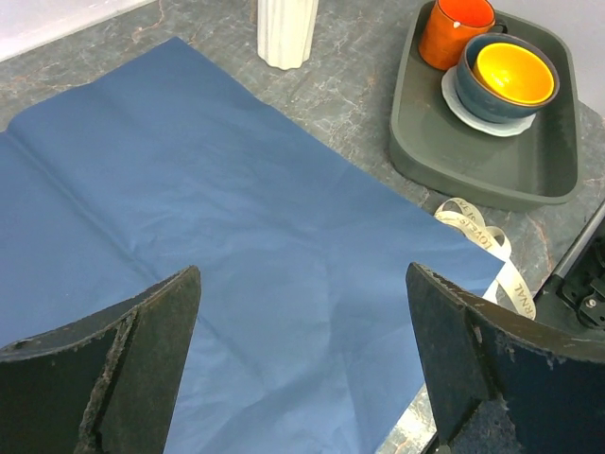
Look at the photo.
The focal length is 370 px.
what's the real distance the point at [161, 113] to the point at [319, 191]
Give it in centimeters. 23.7 centimeters.
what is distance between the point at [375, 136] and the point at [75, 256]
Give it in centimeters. 40.4 centimeters.
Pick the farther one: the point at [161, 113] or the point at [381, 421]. The point at [161, 113].
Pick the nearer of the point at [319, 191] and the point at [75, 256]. The point at [75, 256].
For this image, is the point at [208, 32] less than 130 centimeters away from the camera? Yes.
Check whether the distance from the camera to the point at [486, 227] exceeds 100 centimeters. No.
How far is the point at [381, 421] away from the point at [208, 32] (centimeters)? 58.5 centimeters.
